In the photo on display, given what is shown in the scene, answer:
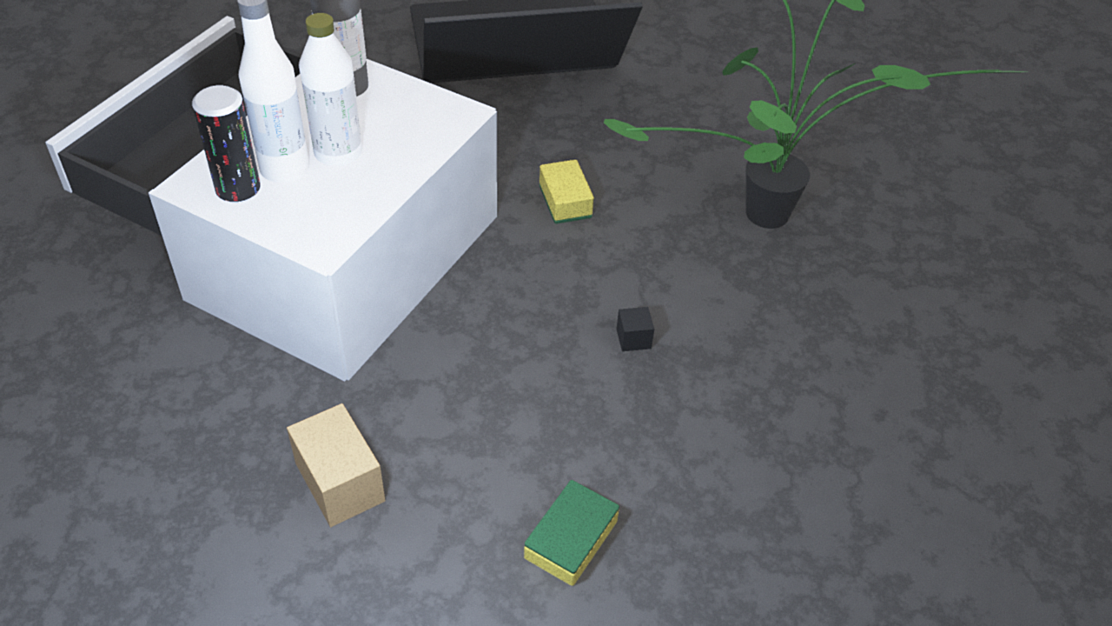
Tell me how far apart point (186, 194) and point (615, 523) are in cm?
63.1

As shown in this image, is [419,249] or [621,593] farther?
[419,249]

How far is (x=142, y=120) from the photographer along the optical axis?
1444 millimetres

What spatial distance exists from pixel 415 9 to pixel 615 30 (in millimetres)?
402

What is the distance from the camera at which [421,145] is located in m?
1.35

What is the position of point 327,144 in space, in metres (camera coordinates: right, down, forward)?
(-0.273, -0.202, 1.291)

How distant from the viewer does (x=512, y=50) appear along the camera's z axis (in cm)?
167.2

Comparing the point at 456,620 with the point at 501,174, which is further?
the point at 501,174

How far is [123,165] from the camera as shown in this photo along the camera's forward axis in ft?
4.69

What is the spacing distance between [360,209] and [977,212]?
0.91 meters

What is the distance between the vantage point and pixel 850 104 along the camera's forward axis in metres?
1.75

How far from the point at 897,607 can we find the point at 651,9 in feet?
3.80

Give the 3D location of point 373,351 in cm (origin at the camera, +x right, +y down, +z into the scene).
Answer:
(-23.0, 4.9, 135.9)

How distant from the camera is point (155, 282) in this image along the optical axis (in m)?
1.43

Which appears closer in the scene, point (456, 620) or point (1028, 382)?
point (456, 620)

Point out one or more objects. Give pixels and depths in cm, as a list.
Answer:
- can (227, 143): 119.5 cm
- bottle (271, 98): 120.0 cm

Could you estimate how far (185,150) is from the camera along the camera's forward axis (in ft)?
4.77

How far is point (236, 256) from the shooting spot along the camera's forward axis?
1.26 meters
